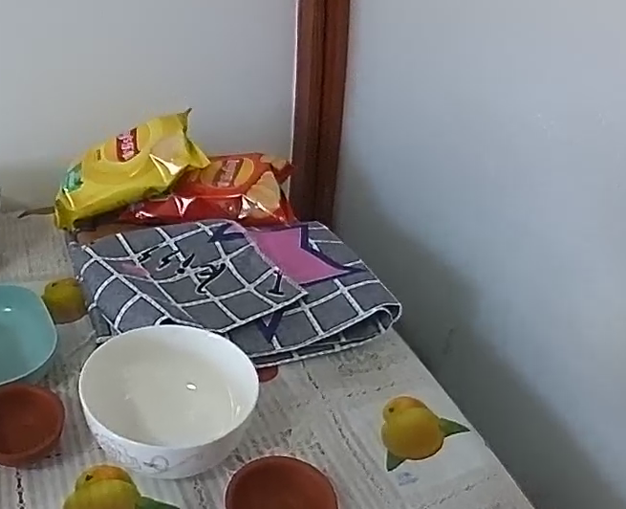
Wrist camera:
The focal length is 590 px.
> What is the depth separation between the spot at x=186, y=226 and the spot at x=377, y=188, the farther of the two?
19.4 cm
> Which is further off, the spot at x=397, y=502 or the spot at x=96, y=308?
the spot at x=96, y=308
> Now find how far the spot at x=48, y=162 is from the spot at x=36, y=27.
18.1 cm
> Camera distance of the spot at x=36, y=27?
62.7 cm
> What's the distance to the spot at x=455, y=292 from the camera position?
67.0 cm
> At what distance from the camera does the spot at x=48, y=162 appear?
70.6 cm
